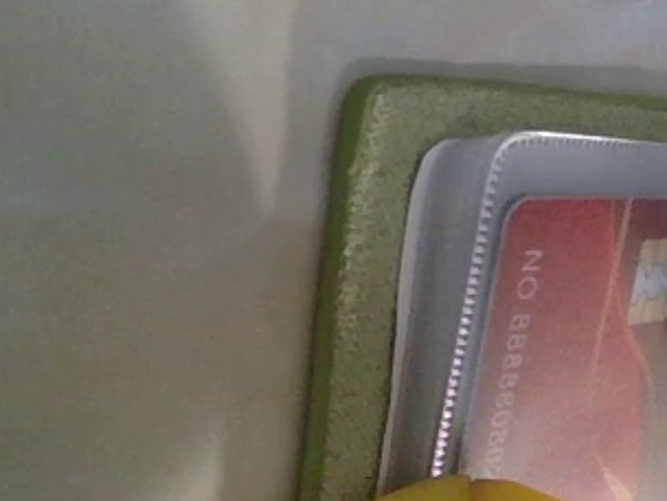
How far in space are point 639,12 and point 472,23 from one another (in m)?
0.030

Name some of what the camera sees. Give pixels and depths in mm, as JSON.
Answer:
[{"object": "top sleeve", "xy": [622, 357], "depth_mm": 100}]

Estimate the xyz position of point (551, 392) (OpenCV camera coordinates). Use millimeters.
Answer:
(24, 16, 95)

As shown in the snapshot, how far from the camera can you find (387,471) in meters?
0.089

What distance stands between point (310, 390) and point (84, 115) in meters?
0.035

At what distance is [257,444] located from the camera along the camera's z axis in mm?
84

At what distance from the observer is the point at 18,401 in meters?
0.068

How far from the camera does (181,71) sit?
68 millimetres

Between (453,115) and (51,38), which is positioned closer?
(51,38)

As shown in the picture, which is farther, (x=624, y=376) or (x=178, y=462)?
(x=624, y=376)

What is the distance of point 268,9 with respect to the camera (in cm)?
7.1

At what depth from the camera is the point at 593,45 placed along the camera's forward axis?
0.098 metres

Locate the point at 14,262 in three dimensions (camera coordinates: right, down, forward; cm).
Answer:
(-2.2, 0.1, 6.5)

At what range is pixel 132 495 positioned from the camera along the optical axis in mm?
77

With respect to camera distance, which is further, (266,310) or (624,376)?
(624,376)

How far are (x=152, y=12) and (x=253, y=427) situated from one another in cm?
3.9

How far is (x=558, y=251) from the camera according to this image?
0.293ft
